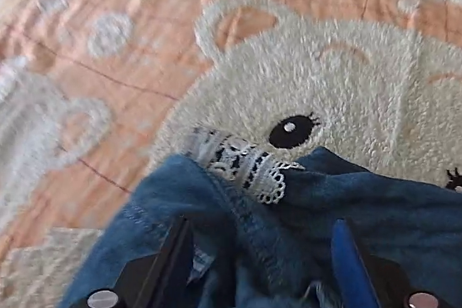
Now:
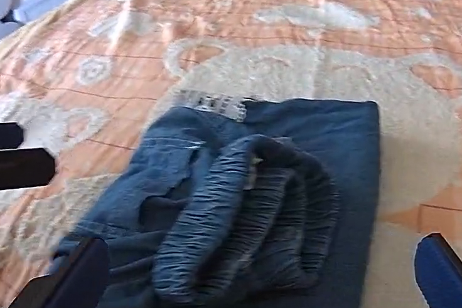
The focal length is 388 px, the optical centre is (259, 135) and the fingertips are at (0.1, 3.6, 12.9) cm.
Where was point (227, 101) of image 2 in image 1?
[260, 162]
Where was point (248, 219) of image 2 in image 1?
out of view
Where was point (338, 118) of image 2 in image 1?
[427, 223]
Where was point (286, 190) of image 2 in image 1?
out of view
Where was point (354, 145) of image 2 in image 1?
[447, 283]
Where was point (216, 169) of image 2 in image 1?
out of view
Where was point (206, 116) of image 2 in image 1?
[224, 192]
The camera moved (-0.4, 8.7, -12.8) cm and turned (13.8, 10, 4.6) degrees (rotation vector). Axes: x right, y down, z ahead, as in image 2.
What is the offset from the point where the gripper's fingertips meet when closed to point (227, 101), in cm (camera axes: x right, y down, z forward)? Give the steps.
In image 1: (260, 162)
Lens distortion: small
Without the rotation = (260, 162) rotated by (-13.8, -10, -4.6) degrees = (196, 263)
Shift in y = 263 − 101 = 162 px
Pixels from centre = 263 − 135 = 128 px
Depth = (focal length × move down − pixels from centre × move ahead) / shift = (388 × 8.7 − 128 × (-12.8)) / 162 = (3375.6 − (-1638.4)) / 162 = 5014 / 162 = 31.0 cm
Right of the camera = (x − centre x) × depth / focal length = (227 − 259) × 31.0 / 388 = -2.6 cm
Down from the camera = (y − centre y) × depth / focal length = (101 − 135) × 31.0 / 388 = -2.7 cm
Offset = (right, down, depth) − fingertips = (-2.6, -2.7, 31.0) − (0.1, 3.6, 12.9) = (-2.7, -6.3, 18.1) cm
Would closing now pinch that exact spot? no
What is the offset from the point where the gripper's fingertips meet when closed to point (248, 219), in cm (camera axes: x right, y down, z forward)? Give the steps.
In image 1: out of view, so can't triangulate
Depth by eye ≈ 19.8 cm
Right of the camera = (x − centre x) × depth / focal length = (248 − 259) × 19.8 / 388 = -0.6 cm
Down from the camera = (y − centre y) × depth / focal length = (219 − 135) × 19.8 / 388 = 4.3 cm
Offset = (right, down, depth) − fingertips = (-0.6, 4.3, 19.8) − (0.1, 3.6, 12.9) = (-0.7, 0.7, 6.9) cm
Would closing now pinch that exact spot? no
